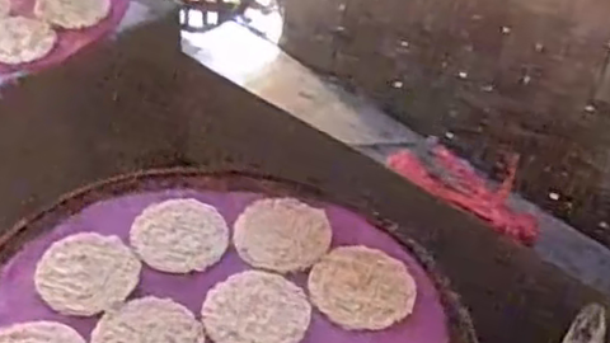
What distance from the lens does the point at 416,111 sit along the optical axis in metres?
1.007

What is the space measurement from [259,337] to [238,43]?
61.7 cm

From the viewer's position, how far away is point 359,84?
105.2cm

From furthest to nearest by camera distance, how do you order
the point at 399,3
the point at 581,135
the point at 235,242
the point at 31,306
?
the point at 399,3
the point at 581,135
the point at 235,242
the point at 31,306

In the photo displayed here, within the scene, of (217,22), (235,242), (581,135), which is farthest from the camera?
(217,22)

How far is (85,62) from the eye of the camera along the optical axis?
84.3cm

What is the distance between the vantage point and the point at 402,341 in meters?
0.604

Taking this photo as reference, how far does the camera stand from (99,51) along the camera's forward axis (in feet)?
2.806

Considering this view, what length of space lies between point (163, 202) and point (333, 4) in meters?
0.449

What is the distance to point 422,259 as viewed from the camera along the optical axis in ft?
2.240

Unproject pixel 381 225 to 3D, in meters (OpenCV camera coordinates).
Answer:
(0.065, 0.046, 0.704)

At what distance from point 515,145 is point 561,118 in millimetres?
70

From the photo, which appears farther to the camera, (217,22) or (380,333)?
(217,22)

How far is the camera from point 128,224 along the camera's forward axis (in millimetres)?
679

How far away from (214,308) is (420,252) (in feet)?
0.597

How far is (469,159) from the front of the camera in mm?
972

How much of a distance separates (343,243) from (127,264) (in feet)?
0.584

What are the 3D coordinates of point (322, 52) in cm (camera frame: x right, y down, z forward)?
(2.1, -15.4, 107.7)

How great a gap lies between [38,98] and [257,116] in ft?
0.774

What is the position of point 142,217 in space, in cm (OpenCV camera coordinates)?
(-13.7, 3.9, 68.5)

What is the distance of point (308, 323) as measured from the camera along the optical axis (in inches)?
24.14

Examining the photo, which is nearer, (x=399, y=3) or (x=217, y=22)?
(x=399, y=3)

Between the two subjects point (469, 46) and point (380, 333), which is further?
point (469, 46)
